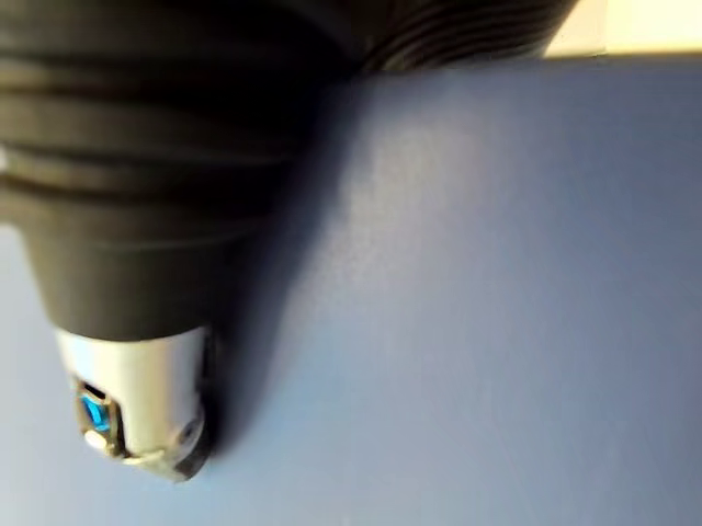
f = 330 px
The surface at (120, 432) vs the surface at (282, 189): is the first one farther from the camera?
yes

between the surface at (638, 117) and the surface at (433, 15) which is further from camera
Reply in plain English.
Between the surface at (638, 117) and the surface at (433, 15), the greater distance from the camera belongs to the surface at (433, 15).

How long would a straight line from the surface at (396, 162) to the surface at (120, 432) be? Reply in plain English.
Between the surface at (396, 162) and the surface at (120, 432), the distance is 126 millimeters.

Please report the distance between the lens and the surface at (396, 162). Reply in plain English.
The camera's distance to the surface at (396, 162) comes out to 67 millimeters.

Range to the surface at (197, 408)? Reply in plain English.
The surface at (197, 408) appears at a camera distance of 93 millimeters.

